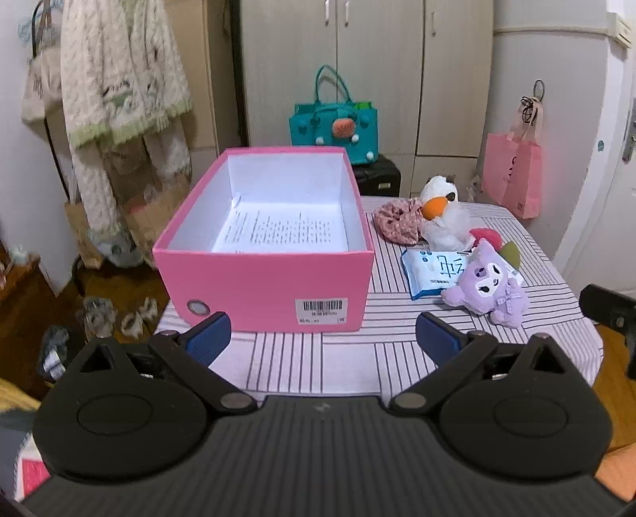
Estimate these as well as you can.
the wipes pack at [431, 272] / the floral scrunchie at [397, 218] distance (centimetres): 12
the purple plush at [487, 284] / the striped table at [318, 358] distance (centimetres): 21
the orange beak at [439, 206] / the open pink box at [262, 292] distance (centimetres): 31
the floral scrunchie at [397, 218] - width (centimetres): 8
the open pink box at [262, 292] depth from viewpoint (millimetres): 271
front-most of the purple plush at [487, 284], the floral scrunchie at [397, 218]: purple plush
